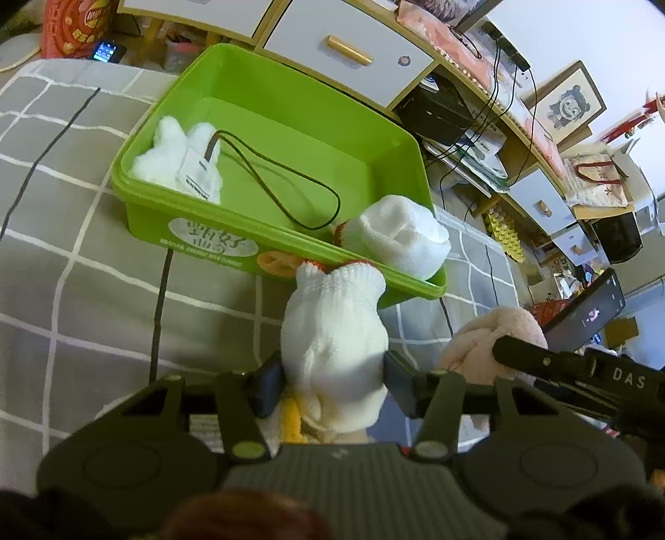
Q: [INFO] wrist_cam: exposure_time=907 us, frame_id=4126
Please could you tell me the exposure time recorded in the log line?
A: 907 us
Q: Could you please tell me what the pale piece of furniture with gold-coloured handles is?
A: A desk with drawers
Q: which of the white knit glove seen at <336, 332> and the green bin seen at <266, 245> does the camera see from farther away
A: The green bin
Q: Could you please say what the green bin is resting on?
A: A grey checked cloth
Q: Quick check: width of the white rolled cloth seen at <403, 241>?
A: Approximately 0.073 metres
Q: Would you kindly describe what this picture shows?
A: A black gripper holds a bundled white knit item in front of a bright green bin on a grey checked cloth, with a cluttered desk behind.
